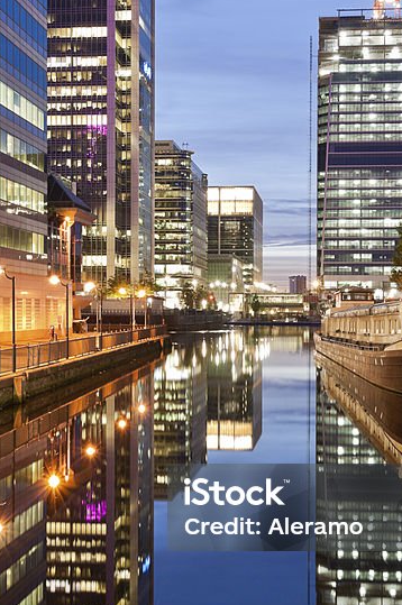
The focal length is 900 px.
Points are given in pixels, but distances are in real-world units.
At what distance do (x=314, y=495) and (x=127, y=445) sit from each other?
30.5 ft

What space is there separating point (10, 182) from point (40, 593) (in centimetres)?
7086

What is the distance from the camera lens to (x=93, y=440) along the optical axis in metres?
29.2

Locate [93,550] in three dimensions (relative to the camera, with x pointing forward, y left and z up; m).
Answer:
(15.53, 1.83, -4.25)

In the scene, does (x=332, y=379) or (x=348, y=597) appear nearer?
(x=348, y=597)

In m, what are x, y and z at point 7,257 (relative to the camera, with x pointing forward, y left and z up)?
(80.12, 16.87, 3.90)

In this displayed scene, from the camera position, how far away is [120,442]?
28.9 metres

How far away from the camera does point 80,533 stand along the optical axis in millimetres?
16626

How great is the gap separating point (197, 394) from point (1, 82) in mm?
41272

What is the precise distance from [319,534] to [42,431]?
17134 millimetres

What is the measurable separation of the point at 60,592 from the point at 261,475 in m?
11.3

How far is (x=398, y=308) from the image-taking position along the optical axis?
48.7 metres

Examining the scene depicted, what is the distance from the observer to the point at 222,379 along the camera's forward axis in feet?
200

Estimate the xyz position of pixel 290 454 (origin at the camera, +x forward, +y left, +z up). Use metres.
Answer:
(27.94, -2.78, -4.71)

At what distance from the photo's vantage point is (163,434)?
32.0 meters

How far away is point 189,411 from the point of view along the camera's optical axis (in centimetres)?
4049

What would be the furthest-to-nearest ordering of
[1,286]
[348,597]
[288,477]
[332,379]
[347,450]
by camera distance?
[1,286]
[332,379]
[347,450]
[288,477]
[348,597]

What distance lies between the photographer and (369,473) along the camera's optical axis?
23.1 metres

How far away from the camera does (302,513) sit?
19116 mm

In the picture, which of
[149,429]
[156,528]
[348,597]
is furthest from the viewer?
[149,429]

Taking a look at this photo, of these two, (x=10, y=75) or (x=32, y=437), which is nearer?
(x=32, y=437)

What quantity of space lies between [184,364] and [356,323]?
1635cm

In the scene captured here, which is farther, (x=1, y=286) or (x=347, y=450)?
(x=1, y=286)
